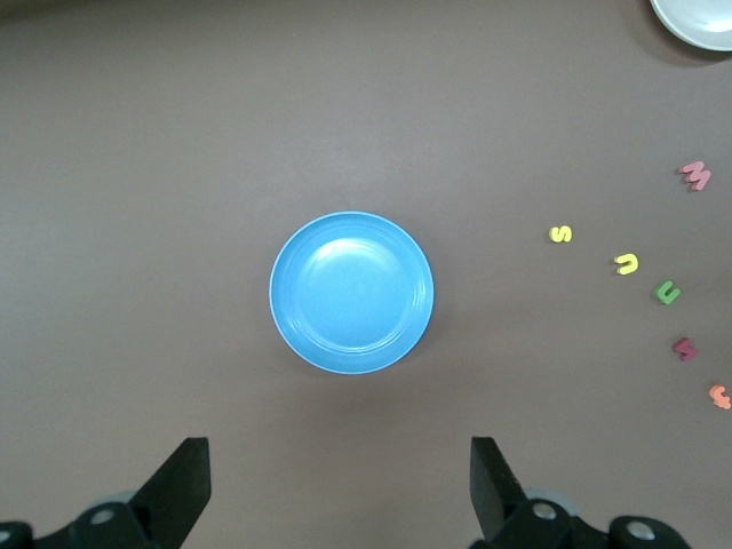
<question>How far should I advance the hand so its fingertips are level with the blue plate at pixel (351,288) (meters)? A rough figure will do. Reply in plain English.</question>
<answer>The along-axis distance from the fingertips to the blue plate at pixel (351,288) works out to 0.39m.</answer>
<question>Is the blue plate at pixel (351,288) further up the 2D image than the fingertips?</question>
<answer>Yes.</answer>
